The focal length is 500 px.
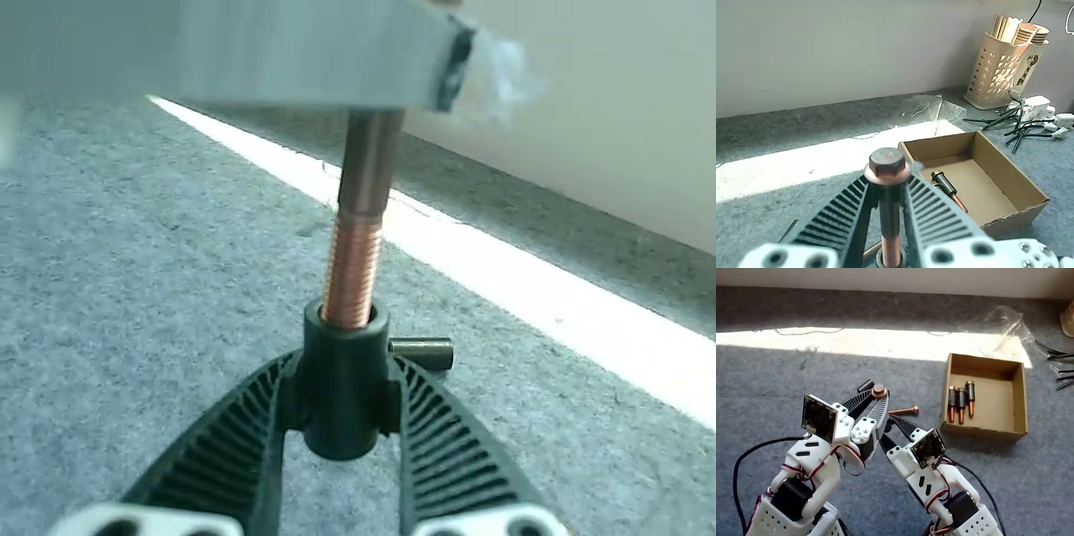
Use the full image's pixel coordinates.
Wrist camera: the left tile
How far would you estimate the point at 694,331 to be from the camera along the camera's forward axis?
1.080ft

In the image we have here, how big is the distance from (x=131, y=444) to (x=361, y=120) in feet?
0.670

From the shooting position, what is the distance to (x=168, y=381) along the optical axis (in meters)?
0.256

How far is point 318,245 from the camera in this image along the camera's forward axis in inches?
14.44

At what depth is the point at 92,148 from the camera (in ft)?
1.495

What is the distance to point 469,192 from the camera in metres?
0.457

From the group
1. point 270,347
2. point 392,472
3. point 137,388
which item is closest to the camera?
point 392,472

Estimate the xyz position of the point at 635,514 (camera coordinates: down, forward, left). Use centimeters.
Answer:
(10.9, 22.4, -11.7)

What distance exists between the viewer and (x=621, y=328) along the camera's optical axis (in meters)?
0.326

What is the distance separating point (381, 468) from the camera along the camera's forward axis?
0.753ft

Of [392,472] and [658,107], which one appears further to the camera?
[658,107]

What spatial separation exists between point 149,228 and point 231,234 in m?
0.058

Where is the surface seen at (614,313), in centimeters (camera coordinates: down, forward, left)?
(3.0, 33.8, -16.2)

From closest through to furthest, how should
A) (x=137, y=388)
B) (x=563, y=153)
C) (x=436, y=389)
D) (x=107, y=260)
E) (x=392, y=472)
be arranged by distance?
(x=436, y=389), (x=392, y=472), (x=137, y=388), (x=107, y=260), (x=563, y=153)

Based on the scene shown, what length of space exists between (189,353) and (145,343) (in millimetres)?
26

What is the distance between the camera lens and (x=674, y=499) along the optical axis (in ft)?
0.760

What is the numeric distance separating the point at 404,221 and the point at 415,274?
6.9cm

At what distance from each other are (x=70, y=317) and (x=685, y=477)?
331 millimetres

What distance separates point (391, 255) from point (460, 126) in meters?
0.216

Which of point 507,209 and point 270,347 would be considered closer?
point 270,347

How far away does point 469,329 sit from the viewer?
311 mm

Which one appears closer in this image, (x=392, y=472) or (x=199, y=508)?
(x=199, y=508)

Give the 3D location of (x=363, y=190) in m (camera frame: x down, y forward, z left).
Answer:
(-0.014, 0.091, 0.001)
